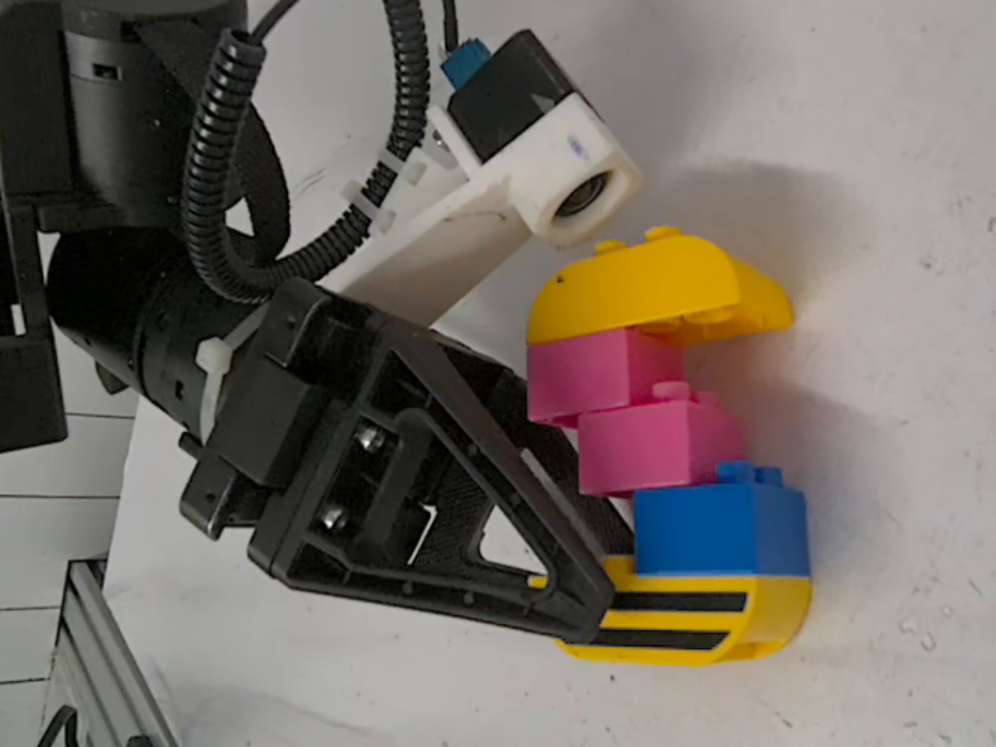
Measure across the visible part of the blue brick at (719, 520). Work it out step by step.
True size ≈ 4.1 cm
Endpoints: (635, 521), (806, 519)
Size in the image = √((806 - 635)² + (521 - 519)²) = 171 px
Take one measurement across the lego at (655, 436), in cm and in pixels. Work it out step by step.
True size ≈ 4.1 cm
Endpoints: (577, 447), (739, 425)
Size in the image = √((739 - 577)² + (447 - 425)²) = 163 px
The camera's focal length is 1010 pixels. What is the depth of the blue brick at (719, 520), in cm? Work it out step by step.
Depth = focal length · true size / size in the image = 1010 · 4.1 / 171 = 24.2 cm
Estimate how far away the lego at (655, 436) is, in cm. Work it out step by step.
Depth = focal length · true size / size in the image = 1010 · 4.1 / 163 = 25.4 cm
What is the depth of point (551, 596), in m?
0.24
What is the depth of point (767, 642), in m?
0.24
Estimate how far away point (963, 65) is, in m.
0.23
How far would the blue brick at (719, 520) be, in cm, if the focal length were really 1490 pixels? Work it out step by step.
Depth = focal length · true size / size in the image = 1490 · 4.1 / 171 = 35.7 cm
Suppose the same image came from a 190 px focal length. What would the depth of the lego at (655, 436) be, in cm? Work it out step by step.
Depth = focal length · true size / size in the image = 190 · 4.1 / 163 = 4.8 cm
